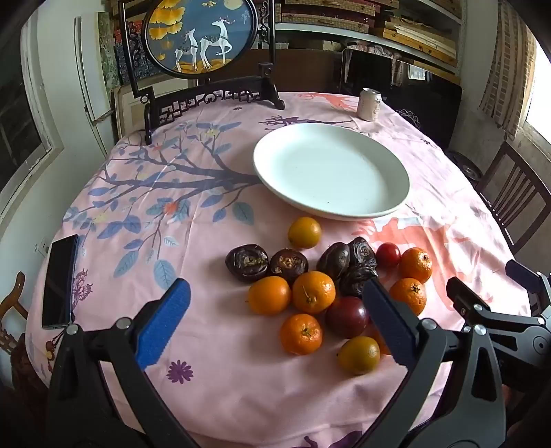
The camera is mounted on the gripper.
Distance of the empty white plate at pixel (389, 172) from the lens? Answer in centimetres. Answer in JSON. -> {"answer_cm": 32.5}
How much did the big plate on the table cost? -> I can't tell the plate's price from a photo.
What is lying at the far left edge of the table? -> It is a black, phone-like flat rectangular object.
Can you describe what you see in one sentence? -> A group of orange, yellow, red and dark fruits sits near an empty white plate on a pink patterned tablecloth, with robot arms around the table and a round decorative panel on a dark stand behind.
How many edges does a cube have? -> Twelve edges
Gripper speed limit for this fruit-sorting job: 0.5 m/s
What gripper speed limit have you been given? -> My gripper speed limit is 0.5 m/s.
